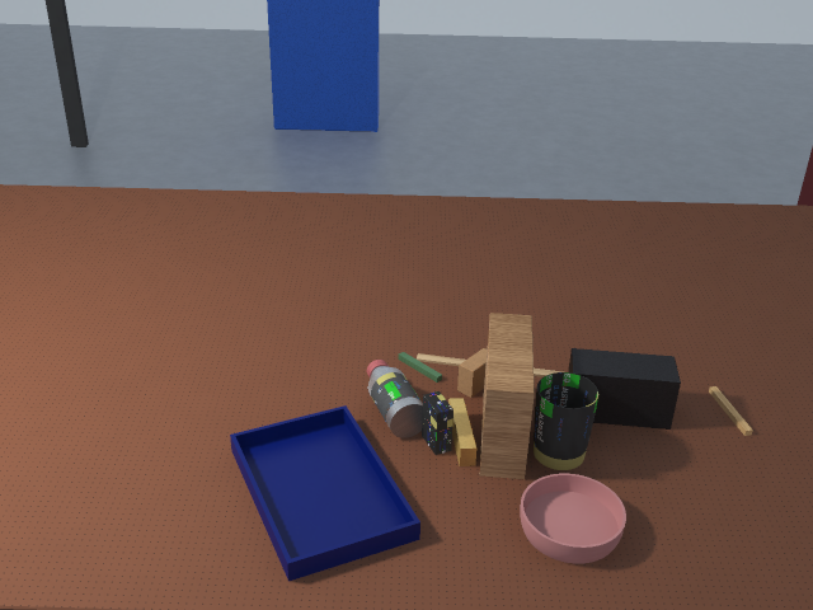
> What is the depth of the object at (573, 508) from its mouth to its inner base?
2 cm
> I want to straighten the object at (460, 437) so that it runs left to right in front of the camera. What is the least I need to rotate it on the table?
84°
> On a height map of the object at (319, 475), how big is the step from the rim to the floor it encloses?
2 cm
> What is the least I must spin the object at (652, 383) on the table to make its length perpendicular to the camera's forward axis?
7°
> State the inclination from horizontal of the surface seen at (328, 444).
0°
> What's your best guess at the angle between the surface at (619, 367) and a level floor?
0°
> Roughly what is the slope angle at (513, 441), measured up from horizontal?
90°
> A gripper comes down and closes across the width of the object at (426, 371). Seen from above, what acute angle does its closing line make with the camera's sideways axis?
45°
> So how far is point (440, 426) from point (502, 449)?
8 cm
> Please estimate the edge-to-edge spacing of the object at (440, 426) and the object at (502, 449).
4 cm
